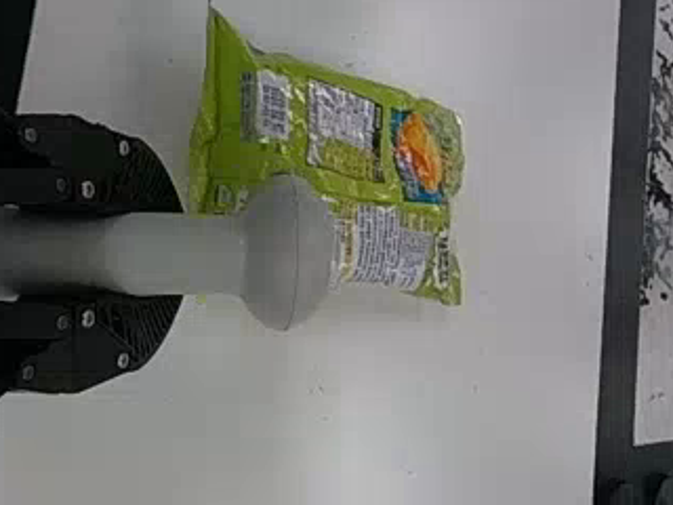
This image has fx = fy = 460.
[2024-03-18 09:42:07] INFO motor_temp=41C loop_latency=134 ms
need distance the spot at [598, 362] to the barcode near [272, 104]
Answer in a sentence. The estimated distance from the barcode near [272, 104] to the spot at [598, 362] is 19.4 inches.
How much farther away does the spot at [648, 249] sit than the spot at [598, 362]? Answer in a sentence. The front-to-back separation from the spot at [598, 362] back to the spot at [648, 249] is 62.2 inches.
Need depth of the barcode near [272, 104] from the camera. Answer in a sentence. The camera sees the barcode near [272, 104] at a depth of 10.4 inches.
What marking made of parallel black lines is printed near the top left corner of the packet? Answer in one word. Barcode
Camera-to-spot at [318, 179] range? Answer in a sentence. From the viewpoint of this photo, the spot at [318, 179] is 11.0 inches away.
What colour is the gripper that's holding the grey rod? The gripper is black.
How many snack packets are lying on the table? Just one
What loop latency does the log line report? 134 ms
